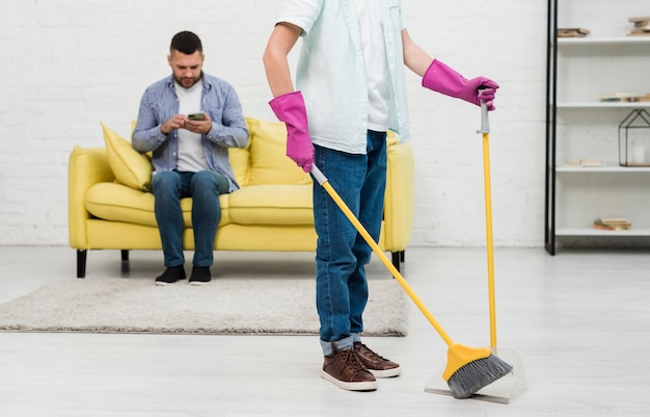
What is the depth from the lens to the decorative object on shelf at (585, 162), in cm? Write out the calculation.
Edges: (564, 163), (604, 163)
Physical size parallel to the image plane ≈ 21.3 cm
Size in pixels = 604 - 564 = 40 px
Focal length ≈ 870 px
Distance = focal length * physical size / size in pixels = 870 * 21.3 / 40 = 463.3 cm
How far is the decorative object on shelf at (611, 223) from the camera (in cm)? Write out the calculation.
Edges: (593, 224), (631, 224)
Physical size parallel to the image plane ≈ 20.6 cm
Size in pixels = 631 - 593 = 38 px
Distance = focal length * physical size / size in pixels = 870 * 20.6 / 38 = 471.6 cm
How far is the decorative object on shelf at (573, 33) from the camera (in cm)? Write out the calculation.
Edges: (556, 32), (590, 32)
Physical size parallel to the image plane ≈ 17.8 cm
Size in pixels = 590 - 556 = 34 px
Distance = focal length * physical size / size in pixels = 870 * 17.8 / 34 = 455.5 cm
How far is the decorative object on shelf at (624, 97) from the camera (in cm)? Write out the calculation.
Edges: (599, 97), (649, 97)
Physical size parallel to the image plane ≈ 27.0 cm
Size in pixels = 649 - 599 = 50 px
Distance = focal length * physical size / size in pixels = 870 * 27.0 / 50 = 469.8 cm
